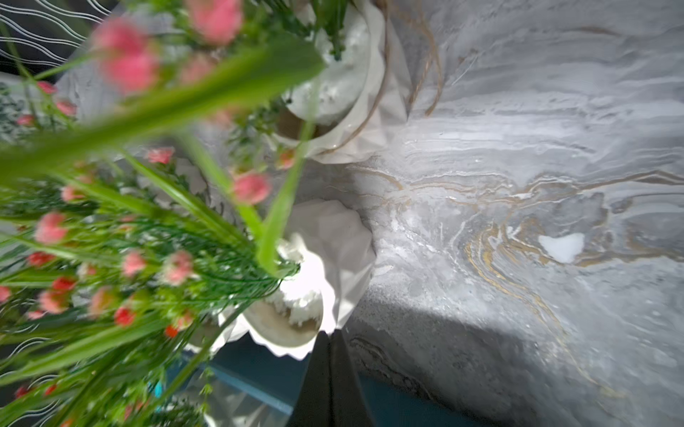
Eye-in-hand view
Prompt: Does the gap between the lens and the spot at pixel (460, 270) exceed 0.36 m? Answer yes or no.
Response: No.

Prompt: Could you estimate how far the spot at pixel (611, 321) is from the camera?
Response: Roughly 14.2 cm.

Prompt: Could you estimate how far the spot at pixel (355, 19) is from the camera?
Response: Roughly 10.8 cm.

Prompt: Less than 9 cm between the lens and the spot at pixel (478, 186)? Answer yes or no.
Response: No.

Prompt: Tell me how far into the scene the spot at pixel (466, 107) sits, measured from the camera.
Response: Roughly 15.6 cm.

